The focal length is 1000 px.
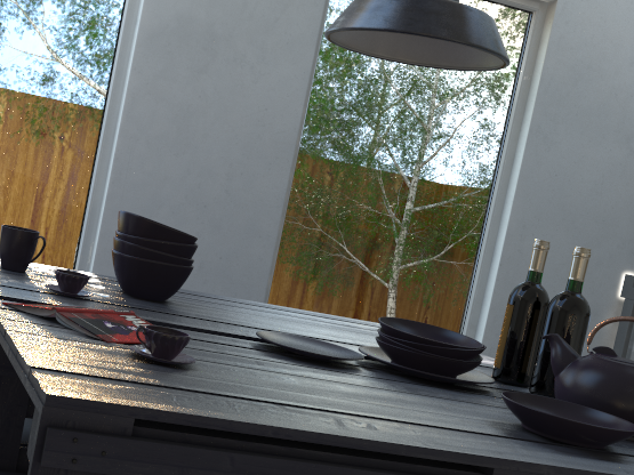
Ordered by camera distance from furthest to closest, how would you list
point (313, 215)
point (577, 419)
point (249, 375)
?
point (313, 215) > point (577, 419) > point (249, 375)

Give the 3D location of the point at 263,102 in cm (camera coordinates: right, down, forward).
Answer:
(-20, -51, 382)

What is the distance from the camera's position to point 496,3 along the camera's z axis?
427cm

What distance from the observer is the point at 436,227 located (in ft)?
14.0

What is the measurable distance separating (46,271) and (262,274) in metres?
1.34

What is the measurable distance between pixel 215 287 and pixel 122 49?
0.96 metres

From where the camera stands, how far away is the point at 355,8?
2366mm

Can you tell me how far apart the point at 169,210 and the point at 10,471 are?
181 cm

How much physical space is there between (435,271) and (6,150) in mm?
1828

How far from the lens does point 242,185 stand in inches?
150

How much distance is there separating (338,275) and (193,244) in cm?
163

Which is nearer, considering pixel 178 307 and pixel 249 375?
pixel 249 375

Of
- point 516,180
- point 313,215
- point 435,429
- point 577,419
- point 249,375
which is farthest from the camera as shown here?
point 516,180

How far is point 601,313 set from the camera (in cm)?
455

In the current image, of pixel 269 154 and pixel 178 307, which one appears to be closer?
pixel 178 307

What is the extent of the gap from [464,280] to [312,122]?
37.2 inches

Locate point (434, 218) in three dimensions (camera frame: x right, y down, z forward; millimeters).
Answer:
(467, -76, 4259)

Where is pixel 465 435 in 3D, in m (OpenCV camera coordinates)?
(0.23, 0.32, 1.69)

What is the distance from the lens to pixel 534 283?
247 centimetres

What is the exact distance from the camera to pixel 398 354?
87.3 inches

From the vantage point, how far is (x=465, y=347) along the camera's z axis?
2.21 m

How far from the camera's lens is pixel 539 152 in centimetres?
434
